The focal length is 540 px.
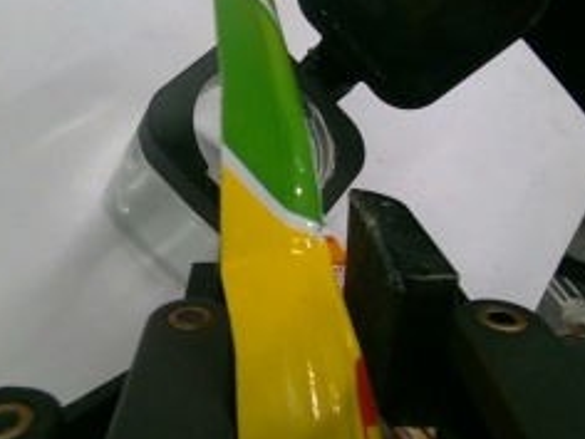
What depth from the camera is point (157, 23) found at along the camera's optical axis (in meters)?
0.287

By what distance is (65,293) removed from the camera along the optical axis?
224 millimetres

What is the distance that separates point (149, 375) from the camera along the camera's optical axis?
0.065 meters

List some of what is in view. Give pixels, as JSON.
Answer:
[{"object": "clear container", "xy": [164, 202]}]

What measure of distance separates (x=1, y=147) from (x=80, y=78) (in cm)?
5.3

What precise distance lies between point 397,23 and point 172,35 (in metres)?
0.140

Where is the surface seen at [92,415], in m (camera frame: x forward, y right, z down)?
(0.069, -0.026, 0.026)

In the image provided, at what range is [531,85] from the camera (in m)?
0.431

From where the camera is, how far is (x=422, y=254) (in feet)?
0.281

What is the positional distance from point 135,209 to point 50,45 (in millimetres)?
93

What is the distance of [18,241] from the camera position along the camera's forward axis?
22.1cm

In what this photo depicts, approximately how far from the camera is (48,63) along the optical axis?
25.1 centimetres

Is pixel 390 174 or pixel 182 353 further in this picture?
pixel 390 174

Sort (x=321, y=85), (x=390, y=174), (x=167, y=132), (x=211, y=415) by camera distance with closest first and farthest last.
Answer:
(x=211, y=415)
(x=167, y=132)
(x=321, y=85)
(x=390, y=174)

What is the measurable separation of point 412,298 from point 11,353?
7.37 inches

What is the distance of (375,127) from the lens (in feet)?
1.120

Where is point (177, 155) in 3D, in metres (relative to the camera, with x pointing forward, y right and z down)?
(0.179, -0.039, -0.022)

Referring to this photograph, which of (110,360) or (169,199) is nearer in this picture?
(169,199)
